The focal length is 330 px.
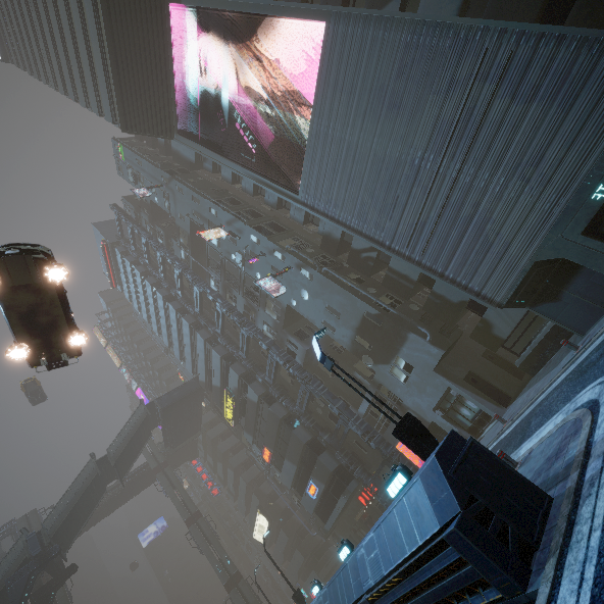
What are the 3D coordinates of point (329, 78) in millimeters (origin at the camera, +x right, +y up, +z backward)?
(1267, 10853, -15754)

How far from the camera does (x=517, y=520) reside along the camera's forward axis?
236 inches

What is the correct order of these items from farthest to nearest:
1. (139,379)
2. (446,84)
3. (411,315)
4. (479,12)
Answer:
(139,379)
(411,315)
(479,12)
(446,84)

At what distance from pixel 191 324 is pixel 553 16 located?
35.0m

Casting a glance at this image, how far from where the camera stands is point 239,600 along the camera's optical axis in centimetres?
3879

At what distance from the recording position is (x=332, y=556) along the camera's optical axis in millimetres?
43090

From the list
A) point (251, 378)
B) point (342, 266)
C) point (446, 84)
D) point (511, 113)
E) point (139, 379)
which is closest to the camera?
point (511, 113)

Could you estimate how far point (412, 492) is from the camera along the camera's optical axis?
700 centimetres

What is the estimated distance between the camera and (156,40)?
908 inches

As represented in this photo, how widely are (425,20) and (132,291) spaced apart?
152ft

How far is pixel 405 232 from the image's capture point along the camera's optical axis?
1594 centimetres

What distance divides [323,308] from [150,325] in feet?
126

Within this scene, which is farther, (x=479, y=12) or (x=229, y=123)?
(x=229, y=123)

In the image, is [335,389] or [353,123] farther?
[335,389]

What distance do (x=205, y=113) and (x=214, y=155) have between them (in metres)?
30.8

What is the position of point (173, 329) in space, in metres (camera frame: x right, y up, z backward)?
(-15.95, -3.33, -39.97)

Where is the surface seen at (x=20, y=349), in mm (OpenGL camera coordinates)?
(-8956, -1505, -10119)

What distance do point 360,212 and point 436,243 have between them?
4.25 metres

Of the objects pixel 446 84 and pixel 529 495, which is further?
pixel 446 84

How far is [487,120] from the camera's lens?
12150mm

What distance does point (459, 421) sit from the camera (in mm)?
20012

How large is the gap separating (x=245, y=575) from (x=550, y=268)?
306 ft

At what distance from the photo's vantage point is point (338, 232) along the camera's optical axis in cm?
2260
